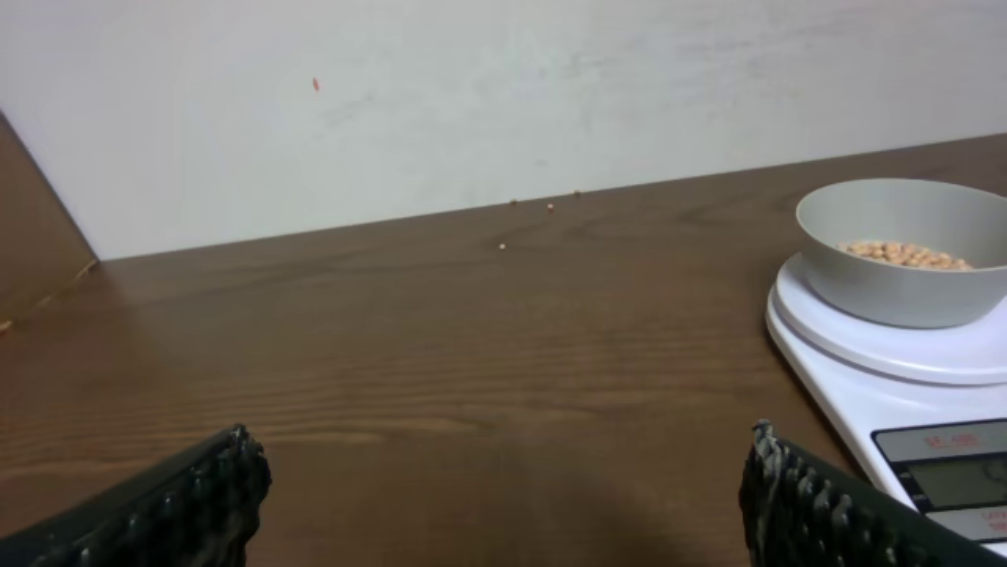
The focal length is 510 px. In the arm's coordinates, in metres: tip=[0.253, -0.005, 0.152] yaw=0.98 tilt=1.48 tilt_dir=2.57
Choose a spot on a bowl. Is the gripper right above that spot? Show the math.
Bowl: pixel (902, 249)
Spot straight below the gripper: below the picture
Error right in the picture ≈ 0.237 m
Error up in the picture ≈ 0.226 m
Picture right, in the arm's axes = (cos(yaw), sin(yaw)) = (cos(0.98), sin(0.98)) = (0.557, 0.830)
Picture up, in the arm's axes = (-sin(yaw), cos(yaw)) = (-0.830, 0.557)
Move = error right × picture right + error up × picture up = 0.237 × (0.557, 0.830) + 0.226 × (-0.830, 0.557) = (-0.056, 0.323) m
Goal = tip + move = (0.253, -0.005) + (-0.056, 0.323) = (0.197, 0.318) m
Distance to move = √((-0.056)² + 0.323²) = 0.328 m
Lined up (within 0.02 m)? 0.328 ≥ 0.02, so no
